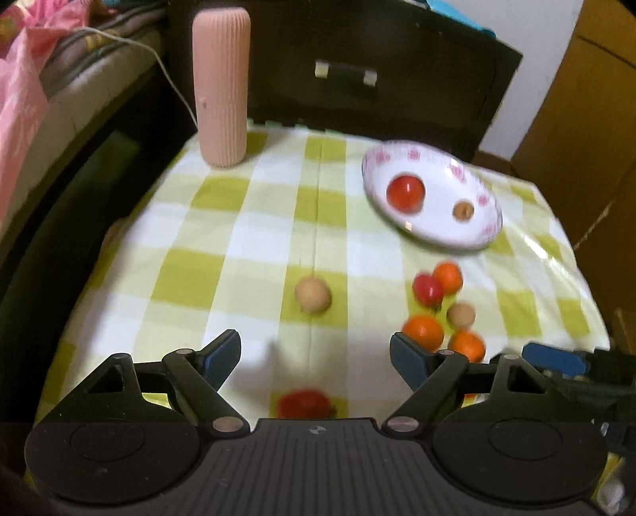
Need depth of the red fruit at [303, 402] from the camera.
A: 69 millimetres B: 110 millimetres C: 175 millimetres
C
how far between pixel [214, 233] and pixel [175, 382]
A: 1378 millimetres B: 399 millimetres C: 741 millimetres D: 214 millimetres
D
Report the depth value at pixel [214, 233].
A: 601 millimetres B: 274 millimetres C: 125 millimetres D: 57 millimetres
B
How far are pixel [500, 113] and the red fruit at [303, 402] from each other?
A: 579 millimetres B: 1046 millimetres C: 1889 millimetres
B
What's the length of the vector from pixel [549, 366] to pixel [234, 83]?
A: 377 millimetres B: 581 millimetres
A
